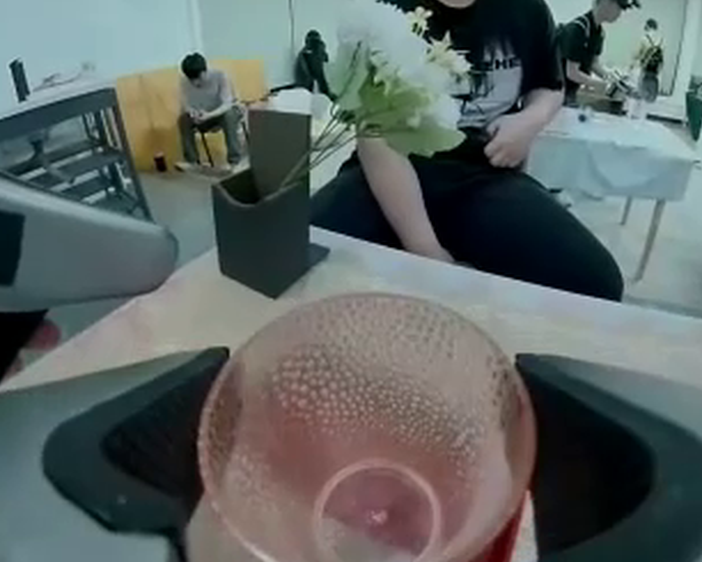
**What distance is the spot at (242,51) from the camera at (cm)? Leave out the unit.**
306.4

**The spot at (285,191) is how far from the camera (cm)? Leave out the unit.**
28.4

**Given the spot at (666,104) and the spot at (72,97), return the one closer to the camera.**
spot at (72,97)

**For the spot at (648,283) and the spot at (56,118), how much farther from the camera is the first (cm)? Leave out the unit.**
44.0

